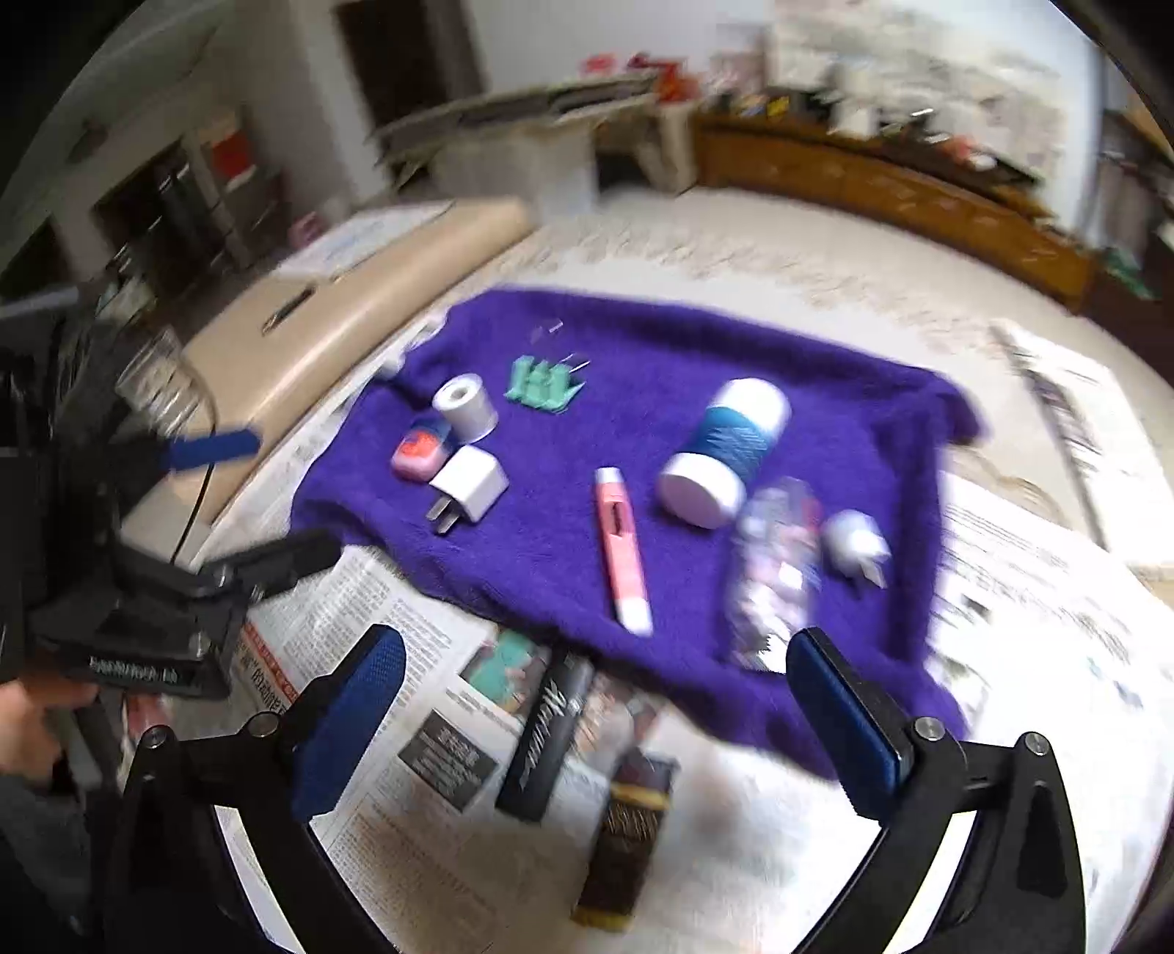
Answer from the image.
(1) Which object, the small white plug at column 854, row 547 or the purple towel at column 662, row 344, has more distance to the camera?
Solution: The purple towel.
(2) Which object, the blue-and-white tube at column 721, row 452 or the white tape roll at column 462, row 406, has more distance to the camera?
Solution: The white tape roll.
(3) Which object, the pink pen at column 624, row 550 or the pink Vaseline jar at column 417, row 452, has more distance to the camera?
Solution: The pink Vaseline jar.
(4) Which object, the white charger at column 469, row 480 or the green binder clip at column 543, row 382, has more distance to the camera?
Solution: The green binder clip.
